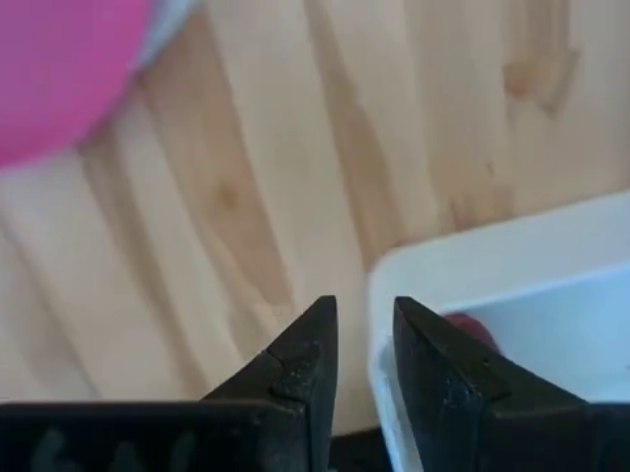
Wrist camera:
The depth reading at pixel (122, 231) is 24cm.
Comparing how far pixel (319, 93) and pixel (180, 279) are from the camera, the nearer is pixel (319, 93).
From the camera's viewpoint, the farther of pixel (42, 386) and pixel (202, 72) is pixel (42, 386).
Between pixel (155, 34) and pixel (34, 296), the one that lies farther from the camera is pixel (34, 296).
